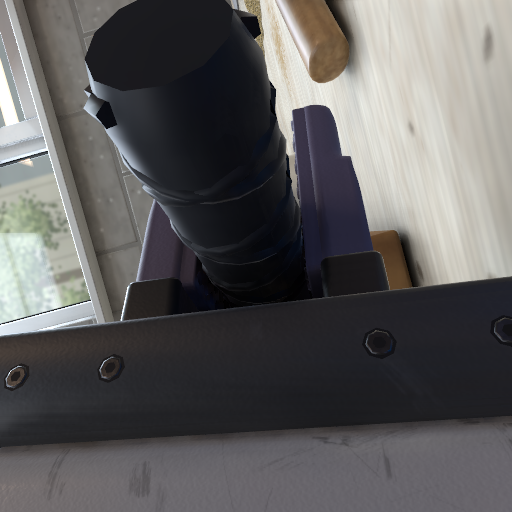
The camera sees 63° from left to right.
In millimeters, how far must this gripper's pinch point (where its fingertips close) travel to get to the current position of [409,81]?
95

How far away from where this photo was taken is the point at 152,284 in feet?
0.277

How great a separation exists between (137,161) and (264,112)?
17mm

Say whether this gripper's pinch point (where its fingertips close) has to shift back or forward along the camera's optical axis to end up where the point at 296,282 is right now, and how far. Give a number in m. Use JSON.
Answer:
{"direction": "back", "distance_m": 0.038}

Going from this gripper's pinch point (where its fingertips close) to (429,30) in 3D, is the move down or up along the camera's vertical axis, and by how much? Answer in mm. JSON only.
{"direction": "up", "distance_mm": 55}

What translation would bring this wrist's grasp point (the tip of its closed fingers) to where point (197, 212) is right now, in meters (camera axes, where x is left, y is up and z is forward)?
(0.011, -0.021, -0.068)

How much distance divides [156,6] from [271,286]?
53mm

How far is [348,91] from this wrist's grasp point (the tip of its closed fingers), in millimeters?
178

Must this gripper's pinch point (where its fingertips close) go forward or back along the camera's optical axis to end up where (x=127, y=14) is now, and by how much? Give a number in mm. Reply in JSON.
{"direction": "back", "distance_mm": 78}

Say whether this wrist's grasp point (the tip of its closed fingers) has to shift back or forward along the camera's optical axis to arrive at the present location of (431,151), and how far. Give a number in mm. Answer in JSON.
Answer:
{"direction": "forward", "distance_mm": 48}

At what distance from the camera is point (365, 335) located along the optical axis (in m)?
0.063

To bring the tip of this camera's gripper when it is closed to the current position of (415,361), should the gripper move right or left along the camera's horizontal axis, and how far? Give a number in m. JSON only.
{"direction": "right", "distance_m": 0.020}

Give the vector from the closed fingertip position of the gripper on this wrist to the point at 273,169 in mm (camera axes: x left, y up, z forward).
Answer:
(0, -15, -69)

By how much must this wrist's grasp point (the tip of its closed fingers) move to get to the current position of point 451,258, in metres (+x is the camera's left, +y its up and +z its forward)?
(-0.084, -0.028, 0.057)

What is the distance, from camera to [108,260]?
136.0 cm

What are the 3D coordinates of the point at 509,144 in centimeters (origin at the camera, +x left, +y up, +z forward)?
(-7.5, 3.3, 12.4)

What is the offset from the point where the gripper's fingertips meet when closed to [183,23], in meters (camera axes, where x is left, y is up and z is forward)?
(0.011, -0.001, -0.081)

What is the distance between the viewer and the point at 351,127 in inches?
11.50

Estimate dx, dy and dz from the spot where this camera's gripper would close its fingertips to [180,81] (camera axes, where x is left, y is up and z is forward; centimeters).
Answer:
(1.0, -0.9, -8.5)
